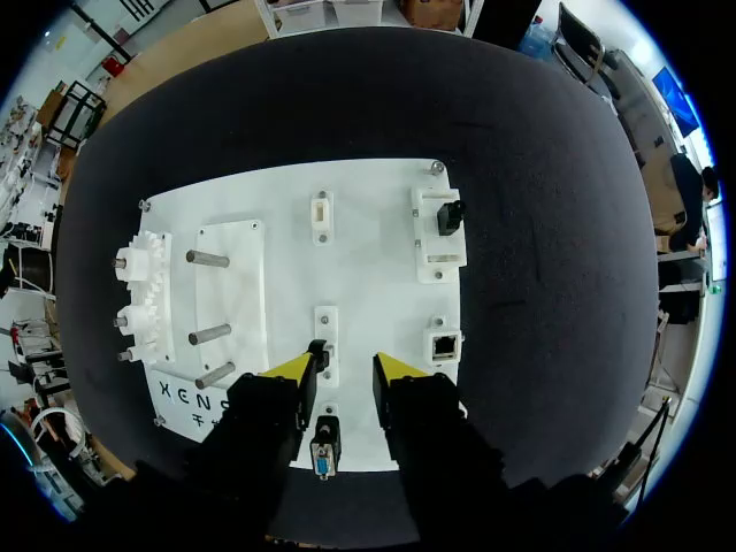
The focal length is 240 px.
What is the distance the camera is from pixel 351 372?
161 mm

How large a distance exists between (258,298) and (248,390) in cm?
9.4

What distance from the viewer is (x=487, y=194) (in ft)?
0.567

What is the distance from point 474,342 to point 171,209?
0.944 ft

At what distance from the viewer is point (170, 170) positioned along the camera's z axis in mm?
189

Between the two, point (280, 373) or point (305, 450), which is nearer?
point (280, 373)

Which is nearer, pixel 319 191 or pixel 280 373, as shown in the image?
pixel 280 373

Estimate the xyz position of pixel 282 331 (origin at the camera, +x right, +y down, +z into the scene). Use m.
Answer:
(-0.051, 0.045, 0.165)

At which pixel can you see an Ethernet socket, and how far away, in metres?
(445, 343), 0.143 metres

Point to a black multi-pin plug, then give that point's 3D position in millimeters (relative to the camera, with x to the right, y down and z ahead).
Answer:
(324, 442), at (-18, 106, 120)

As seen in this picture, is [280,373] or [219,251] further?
[219,251]

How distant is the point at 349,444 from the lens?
6.19 inches

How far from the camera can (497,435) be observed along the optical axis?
15.8 centimetres

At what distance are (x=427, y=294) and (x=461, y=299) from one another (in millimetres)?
32

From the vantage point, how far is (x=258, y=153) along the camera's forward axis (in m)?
0.185

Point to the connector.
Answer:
(324, 360)

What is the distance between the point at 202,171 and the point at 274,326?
16.1cm

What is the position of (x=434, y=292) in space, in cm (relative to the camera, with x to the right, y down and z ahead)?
(5.5, 1.6, 16.1)

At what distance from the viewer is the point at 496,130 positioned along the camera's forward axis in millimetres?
176

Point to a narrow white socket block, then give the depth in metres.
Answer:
(328,328), 0.162 metres

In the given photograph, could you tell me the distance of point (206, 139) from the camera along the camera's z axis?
18.9 cm
